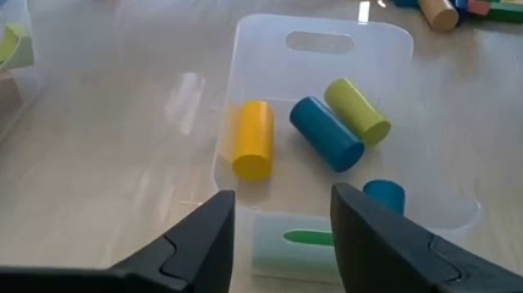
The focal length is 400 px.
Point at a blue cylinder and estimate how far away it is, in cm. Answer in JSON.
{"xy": [328, 134], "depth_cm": 29.8}
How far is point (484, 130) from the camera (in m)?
0.354
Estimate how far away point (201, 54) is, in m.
0.422
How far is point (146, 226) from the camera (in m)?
0.274
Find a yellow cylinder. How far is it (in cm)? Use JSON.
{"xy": [253, 138], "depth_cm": 29.1}
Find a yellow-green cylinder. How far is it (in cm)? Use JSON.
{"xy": [358, 111], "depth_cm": 31.5}
